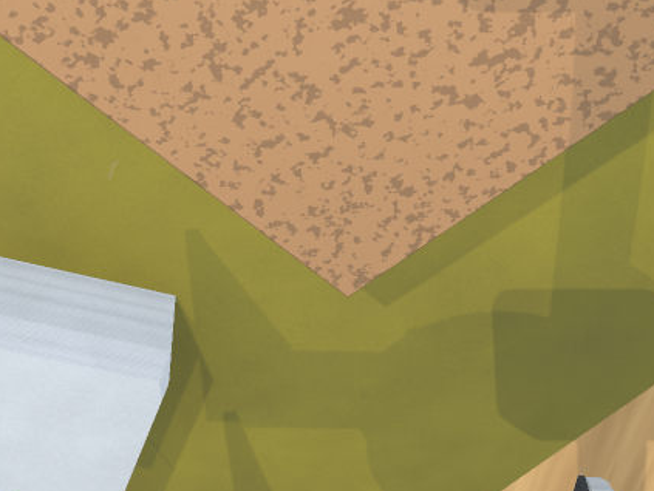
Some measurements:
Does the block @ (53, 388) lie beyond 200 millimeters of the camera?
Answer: yes
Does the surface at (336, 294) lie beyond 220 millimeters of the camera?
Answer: yes
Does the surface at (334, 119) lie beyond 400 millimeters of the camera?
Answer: no
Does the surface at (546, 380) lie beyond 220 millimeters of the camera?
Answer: yes
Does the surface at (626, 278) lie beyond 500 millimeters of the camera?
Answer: no
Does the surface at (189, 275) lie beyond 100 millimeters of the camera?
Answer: yes
